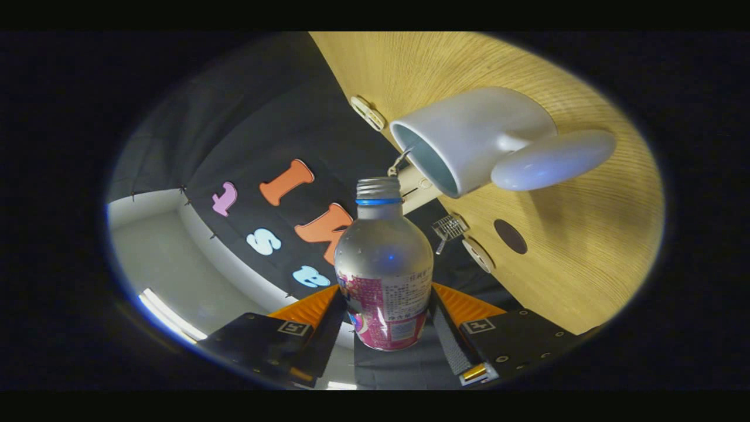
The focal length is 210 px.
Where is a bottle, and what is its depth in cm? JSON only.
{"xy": [384, 261], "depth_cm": 9.8}
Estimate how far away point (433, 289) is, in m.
0.129
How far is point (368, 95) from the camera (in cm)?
29.0
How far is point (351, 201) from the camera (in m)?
0.701
